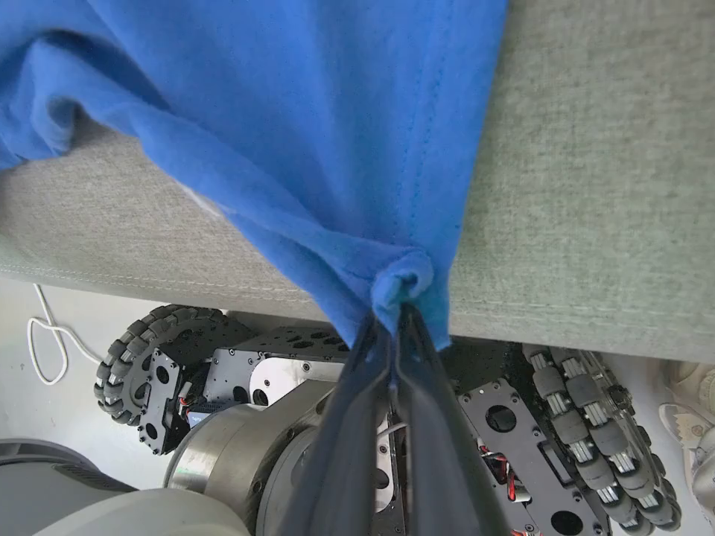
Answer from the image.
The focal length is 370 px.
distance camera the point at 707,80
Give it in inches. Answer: That's 2.3 in.
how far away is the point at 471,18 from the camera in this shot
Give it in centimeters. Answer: Its depth is about 7.0 cm.
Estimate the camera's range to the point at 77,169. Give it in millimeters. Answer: Depth: 166 mm.
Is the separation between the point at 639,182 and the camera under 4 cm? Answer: No
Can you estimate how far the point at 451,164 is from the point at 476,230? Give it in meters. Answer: Best guess: 0.021 m.
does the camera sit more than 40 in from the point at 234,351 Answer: No
